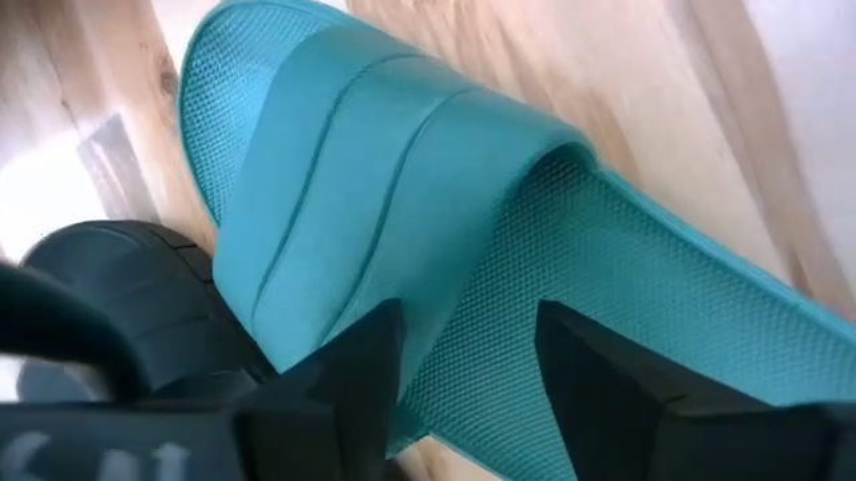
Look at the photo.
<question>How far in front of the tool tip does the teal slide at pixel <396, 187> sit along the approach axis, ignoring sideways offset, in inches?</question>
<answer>Approximately 0.3 in</answer>
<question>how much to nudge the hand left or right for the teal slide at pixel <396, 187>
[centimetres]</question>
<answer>Left 1.9 cm</answer>
